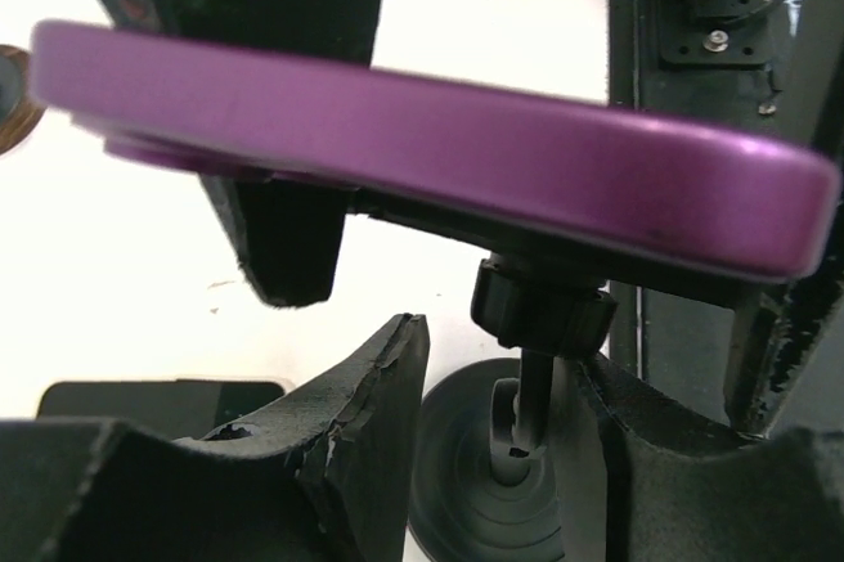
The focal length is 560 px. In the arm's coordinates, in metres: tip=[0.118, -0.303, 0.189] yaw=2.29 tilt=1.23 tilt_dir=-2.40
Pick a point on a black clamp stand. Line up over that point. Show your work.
Black clamp stand: pixel (483, 498)
Spot straight below the gripper: (506, 397)
Offset right in the image ≈ -0.012 m
Offset up in the image ≈ -0.050 m
Image right, in the arm's axes = (cos(yaw), sin(yaw)) = (cos(2.29), sin(2.29)) = (-0.659, 0.752)
Image up, in the arm's axes = (-sin(yaw), cos(yaw)) = (-0.752, -0.659)
Move = offset right × image right + offset up × image up = -0.012 × (-0.659, 0.752) + (-0.050) × (-0.752, -0.659) = (0.046, 0.024) m
New position = tip + move = (0.118, -0.303) + (0.046, 0.024) = (0.164, -0.279) m
Length of the move = √(0.046² + 0.024²) = 0.052 m
Lined up already (within 0.02 m)? 0.052 ≥ 0.02, so no
